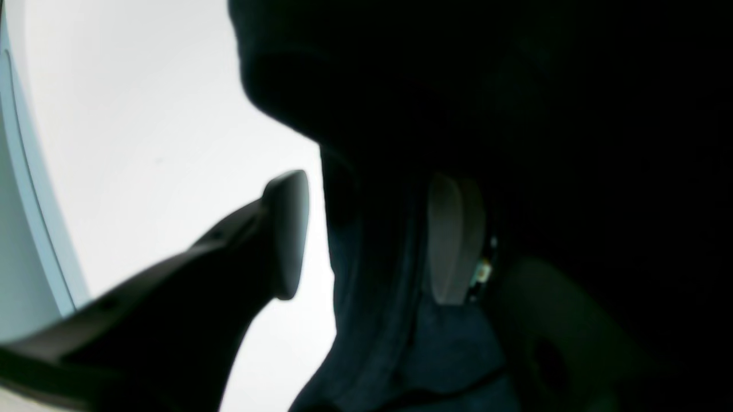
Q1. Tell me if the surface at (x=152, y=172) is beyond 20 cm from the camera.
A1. Yes

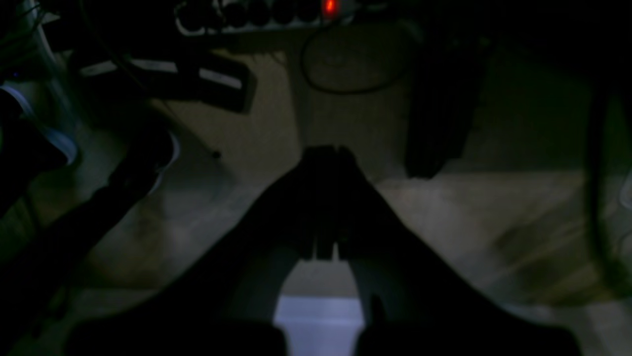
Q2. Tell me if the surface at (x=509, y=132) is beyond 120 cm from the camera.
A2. No

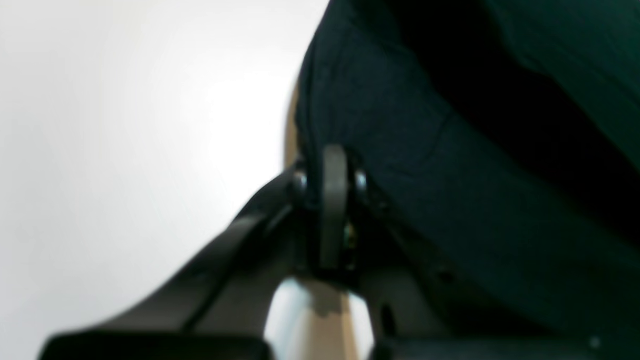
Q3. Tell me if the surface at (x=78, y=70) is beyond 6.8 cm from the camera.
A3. Yes

